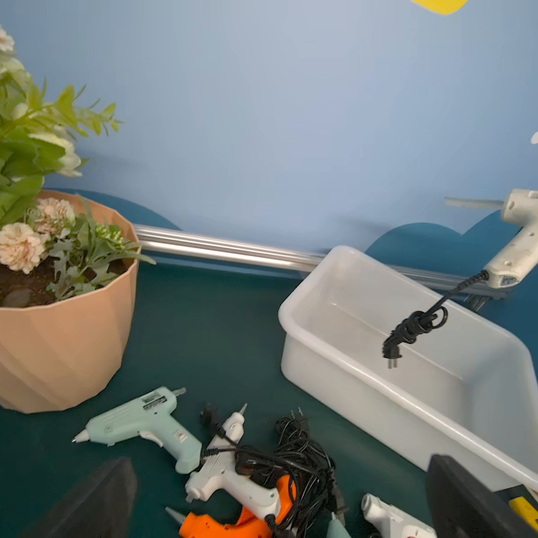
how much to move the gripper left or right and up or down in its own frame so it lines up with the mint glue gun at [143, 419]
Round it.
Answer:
16 cm to the left, 19 cm down
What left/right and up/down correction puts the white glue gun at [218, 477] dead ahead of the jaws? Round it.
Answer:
7 cm to the left, 23 cm down
